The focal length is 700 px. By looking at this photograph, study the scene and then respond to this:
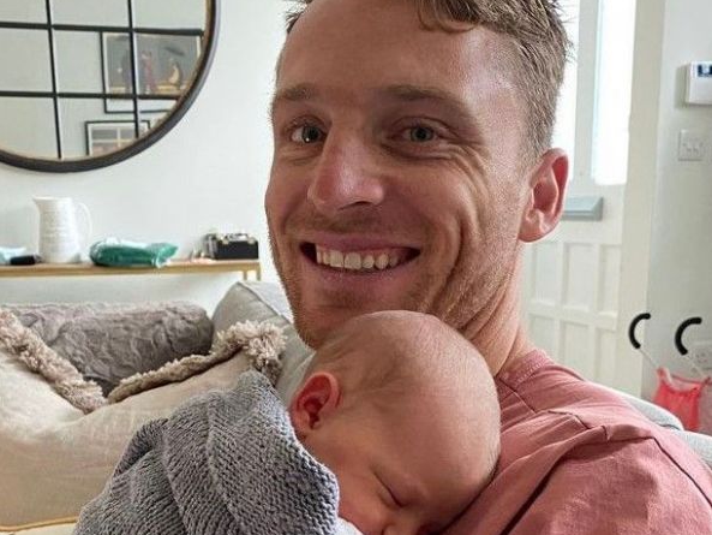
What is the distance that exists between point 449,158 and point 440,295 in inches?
6.1

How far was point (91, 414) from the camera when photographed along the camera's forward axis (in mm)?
1295

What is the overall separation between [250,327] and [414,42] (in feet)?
2.53

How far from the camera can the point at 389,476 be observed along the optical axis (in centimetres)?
61

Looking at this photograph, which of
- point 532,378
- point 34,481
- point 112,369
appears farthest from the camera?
point 112,369

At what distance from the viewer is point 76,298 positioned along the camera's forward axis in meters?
3.10

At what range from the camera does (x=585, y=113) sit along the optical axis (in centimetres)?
339

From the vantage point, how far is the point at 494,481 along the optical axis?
0.62 meters

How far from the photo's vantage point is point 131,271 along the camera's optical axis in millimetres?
2879

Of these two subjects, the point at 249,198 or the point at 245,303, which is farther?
the point at 249,198

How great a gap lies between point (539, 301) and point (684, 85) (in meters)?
1.37

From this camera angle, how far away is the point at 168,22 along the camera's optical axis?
311 centimetres

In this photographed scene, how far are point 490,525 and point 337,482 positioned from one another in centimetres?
13

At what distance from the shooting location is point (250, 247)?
10.2 feet

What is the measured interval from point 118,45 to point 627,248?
7.66 ft

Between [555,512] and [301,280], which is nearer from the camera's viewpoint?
[555,512]

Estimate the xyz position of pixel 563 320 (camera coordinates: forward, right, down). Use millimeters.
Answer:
(3524, 1044, 265)

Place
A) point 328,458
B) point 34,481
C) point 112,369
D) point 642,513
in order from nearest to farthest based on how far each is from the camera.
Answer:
point 642,513
point 328,458
point 34,481
point 112,369

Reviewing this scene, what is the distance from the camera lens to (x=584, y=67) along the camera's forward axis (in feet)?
11.1

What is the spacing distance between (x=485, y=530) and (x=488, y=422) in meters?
0.11

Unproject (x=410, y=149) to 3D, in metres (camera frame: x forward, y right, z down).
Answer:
(0.79, 0.06, -0.13)

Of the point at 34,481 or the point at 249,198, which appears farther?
the point at 249,198

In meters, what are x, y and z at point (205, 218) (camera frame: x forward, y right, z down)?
(3.25, -0.69, -0.23)
